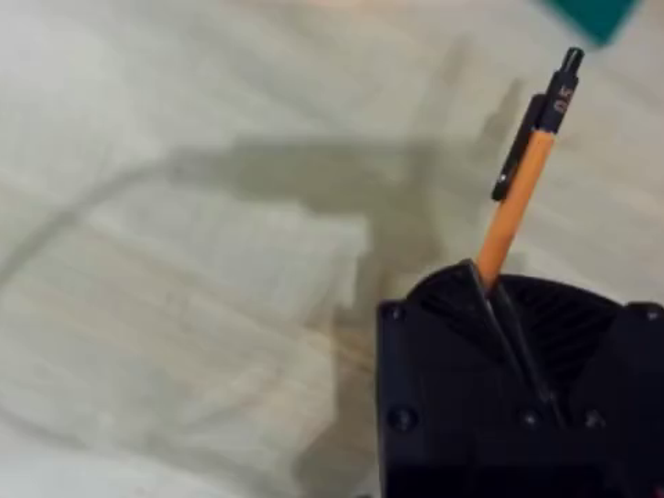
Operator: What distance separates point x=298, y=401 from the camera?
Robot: 262 millimetres.
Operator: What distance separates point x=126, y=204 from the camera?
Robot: 249 millimetres.
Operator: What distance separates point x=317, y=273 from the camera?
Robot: 258 millimetres.
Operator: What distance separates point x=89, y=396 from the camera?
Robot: 254 millimetres.
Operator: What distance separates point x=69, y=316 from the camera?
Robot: 251 millimetres.
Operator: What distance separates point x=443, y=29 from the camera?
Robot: 251 millimetres.
